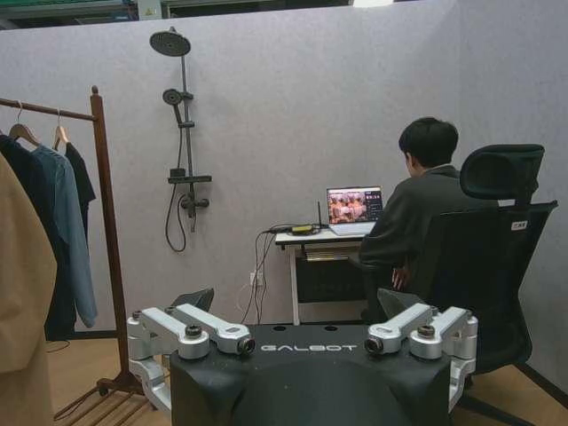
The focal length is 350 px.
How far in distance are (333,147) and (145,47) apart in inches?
55.01

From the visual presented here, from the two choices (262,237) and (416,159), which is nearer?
(416,159)

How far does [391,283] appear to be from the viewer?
1.551 metres

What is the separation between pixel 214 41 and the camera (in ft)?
7.345

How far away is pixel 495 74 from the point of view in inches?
71.87

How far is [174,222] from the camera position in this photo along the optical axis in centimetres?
235.4

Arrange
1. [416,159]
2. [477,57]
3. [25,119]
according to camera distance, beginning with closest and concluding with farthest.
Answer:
[416,159] → [477,57] → [25,119]

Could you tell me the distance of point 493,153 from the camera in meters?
0.918

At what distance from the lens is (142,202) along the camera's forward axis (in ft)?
7.710

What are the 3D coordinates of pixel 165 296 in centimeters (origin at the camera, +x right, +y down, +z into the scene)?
(-79.2, 56.4, 240.2)

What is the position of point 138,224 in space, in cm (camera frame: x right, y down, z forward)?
(-96.8, 5.7, 236.4)

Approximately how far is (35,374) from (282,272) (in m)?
1.537

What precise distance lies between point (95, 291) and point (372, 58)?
2432mm

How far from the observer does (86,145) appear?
2.327m

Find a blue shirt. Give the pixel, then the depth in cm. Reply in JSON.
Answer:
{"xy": [70, 223], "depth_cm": 116.2}

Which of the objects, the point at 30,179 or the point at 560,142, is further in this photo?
the point at 560,142

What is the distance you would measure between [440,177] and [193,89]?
1707mm

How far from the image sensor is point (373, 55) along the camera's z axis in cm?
221.1
